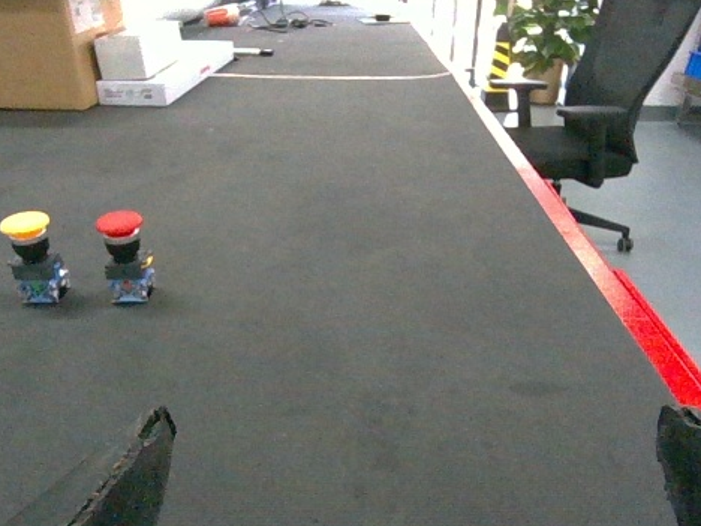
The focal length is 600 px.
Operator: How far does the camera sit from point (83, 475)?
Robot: about 0.080 m
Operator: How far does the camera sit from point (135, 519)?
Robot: about 0.085 m
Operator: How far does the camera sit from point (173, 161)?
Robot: about 0.916 m
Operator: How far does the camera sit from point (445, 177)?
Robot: about 0.864 m
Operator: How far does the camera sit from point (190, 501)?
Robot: about 0.350 m
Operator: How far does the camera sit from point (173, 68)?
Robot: about 1.291 m
